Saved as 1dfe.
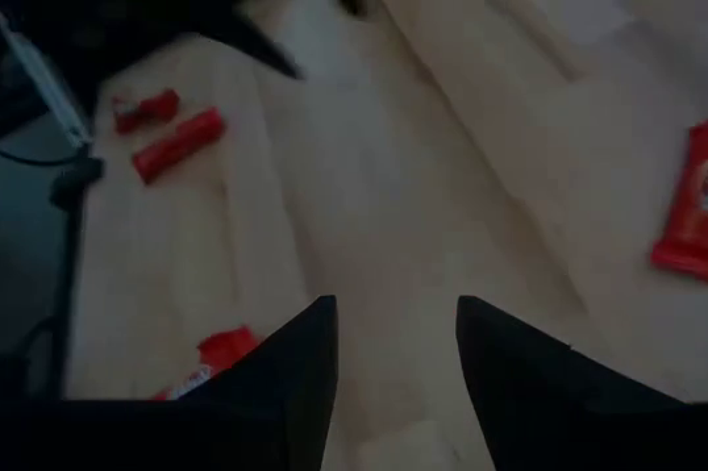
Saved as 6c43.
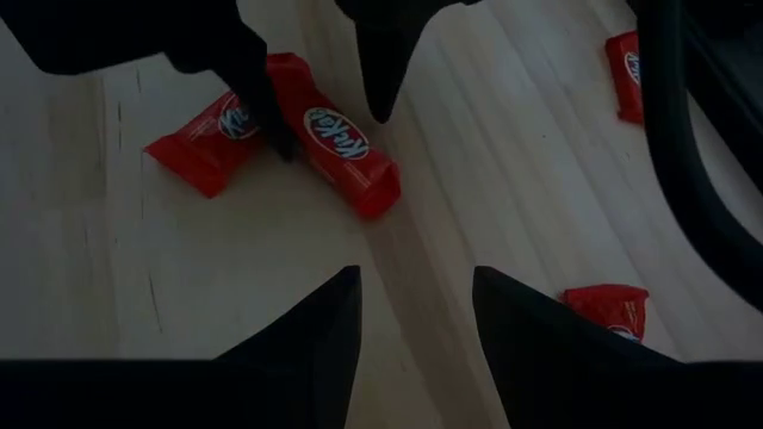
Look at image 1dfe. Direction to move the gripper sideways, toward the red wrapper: right.
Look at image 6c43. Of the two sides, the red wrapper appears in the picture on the right.
